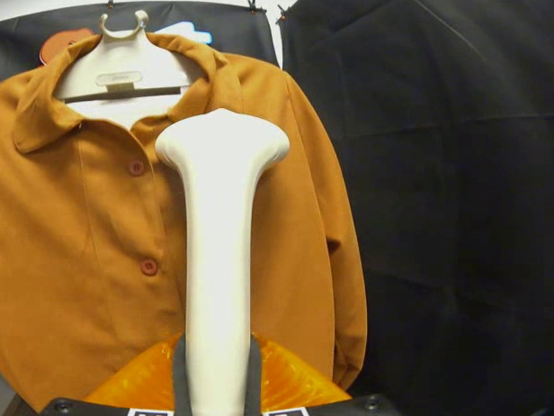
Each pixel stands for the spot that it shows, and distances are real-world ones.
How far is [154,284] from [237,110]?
207mm

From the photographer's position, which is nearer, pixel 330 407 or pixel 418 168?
pixel 330 407

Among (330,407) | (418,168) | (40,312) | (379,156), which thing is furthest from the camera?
(379,156)

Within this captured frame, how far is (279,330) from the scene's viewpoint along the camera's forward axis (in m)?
0.28

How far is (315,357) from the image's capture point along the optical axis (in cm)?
29.3

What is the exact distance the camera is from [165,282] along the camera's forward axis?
0.24 m

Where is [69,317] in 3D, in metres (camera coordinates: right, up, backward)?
(-0.177, -0.113, -0.196)

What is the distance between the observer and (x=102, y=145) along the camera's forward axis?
8.75 inches

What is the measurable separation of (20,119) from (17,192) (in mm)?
85

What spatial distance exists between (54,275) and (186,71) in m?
0.28

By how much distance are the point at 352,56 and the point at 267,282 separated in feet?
2.63

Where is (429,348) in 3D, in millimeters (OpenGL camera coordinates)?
(373, -360, -541)

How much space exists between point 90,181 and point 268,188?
6.64 inches

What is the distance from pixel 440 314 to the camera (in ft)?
1.76

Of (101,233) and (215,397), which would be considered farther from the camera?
(101,233)

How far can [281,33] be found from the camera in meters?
1.10

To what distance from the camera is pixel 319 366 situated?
29.5 cm

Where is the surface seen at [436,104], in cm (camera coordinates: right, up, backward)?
(36.1, 25.1, -53.9)

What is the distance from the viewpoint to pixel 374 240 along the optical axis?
0.74 m

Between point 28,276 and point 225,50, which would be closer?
point 28,276

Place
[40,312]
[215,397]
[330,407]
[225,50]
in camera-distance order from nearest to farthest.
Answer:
[330,407]
[215,397]
[40,312]
[225,50]

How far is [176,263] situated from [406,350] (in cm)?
65.2

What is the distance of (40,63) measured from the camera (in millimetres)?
582
